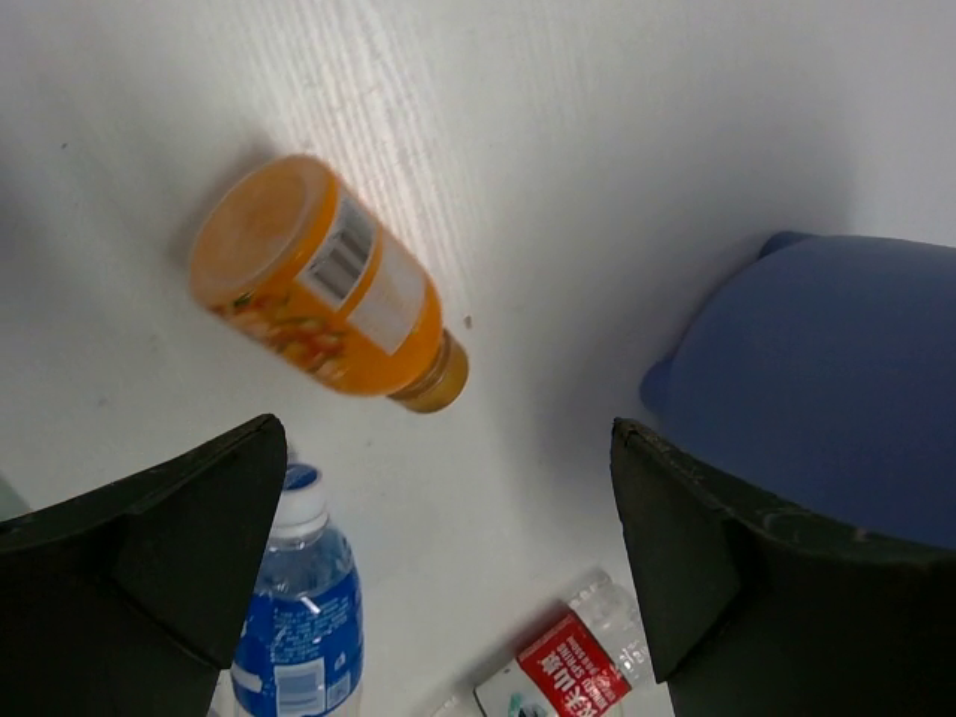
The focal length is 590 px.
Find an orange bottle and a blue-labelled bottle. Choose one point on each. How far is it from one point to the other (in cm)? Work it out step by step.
Orange bottle: pixel (296, 265), depth ~ 17.6 cm
Blue-labelled bottle: pixel (296, 665), depth ~ 25.5 cm
Difference in the image plane ~ 16.3 cm
Depth difference = 25.5 - 17.6 = 7.9 cm
Distance = sqrt(difference in the image plane**2 + depth difference**2) = sqrt(16.3**2 + 7.9**2) = 18.1 cm
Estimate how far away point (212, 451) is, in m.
0.115
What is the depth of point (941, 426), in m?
0.217
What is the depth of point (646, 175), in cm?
30.5
